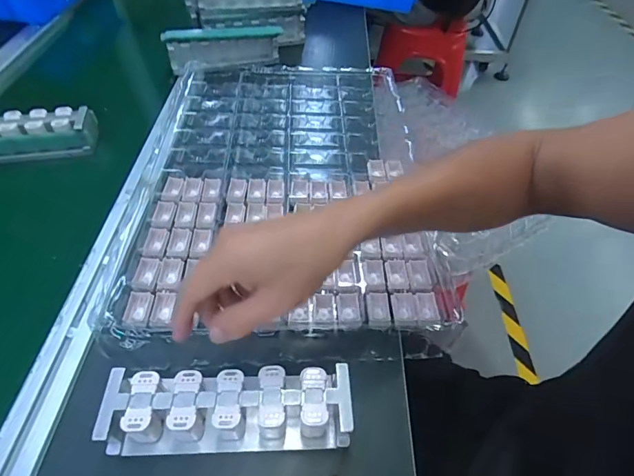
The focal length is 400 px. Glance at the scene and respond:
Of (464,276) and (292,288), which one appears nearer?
(292,288)

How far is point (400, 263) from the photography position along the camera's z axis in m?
0.44

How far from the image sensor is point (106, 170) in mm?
582

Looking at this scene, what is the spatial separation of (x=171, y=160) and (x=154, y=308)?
9.26 inches

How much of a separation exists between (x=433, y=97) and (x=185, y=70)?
0.63 m

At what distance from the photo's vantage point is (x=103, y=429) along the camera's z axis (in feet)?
0.95

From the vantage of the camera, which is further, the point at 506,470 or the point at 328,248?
the point at 506,470

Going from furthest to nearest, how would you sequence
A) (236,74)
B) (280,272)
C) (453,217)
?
1. (236,74)
2. (453,217)
3. (280,272)

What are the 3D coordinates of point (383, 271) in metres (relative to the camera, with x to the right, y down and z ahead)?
(0.072, 0.036, 0.432)

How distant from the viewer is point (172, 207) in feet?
1.57

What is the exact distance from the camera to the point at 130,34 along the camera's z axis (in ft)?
3.66

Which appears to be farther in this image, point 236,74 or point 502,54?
point 502,54

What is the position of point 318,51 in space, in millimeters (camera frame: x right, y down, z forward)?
(4, -443, 949)

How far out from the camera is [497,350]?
1215 millimetres

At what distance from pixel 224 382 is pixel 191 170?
1.086 ft

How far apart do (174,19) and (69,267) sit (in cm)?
127.1

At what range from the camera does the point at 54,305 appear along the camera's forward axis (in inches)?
19.94

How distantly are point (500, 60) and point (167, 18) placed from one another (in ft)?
5.70

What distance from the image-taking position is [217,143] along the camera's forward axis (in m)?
0.58

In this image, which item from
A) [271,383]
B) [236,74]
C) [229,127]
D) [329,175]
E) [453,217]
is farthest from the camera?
[236,74]

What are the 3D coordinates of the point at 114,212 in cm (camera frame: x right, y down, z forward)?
(-24.7, -3.1, 48.5)

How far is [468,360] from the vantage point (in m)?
1.22

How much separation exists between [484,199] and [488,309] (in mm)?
1019
